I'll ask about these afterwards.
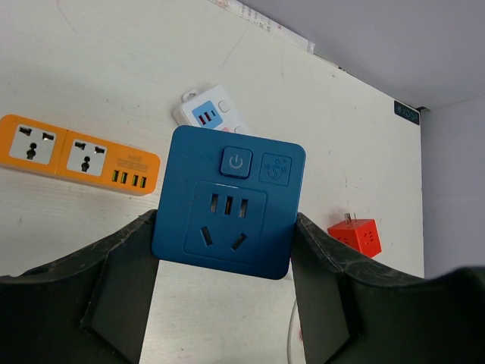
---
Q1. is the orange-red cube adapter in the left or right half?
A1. Right.

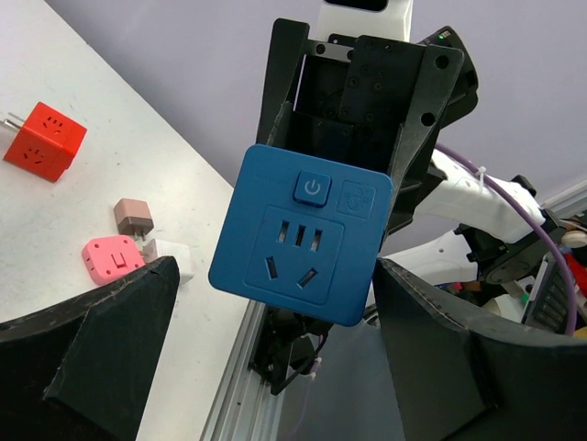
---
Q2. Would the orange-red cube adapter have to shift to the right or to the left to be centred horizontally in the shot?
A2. Right.

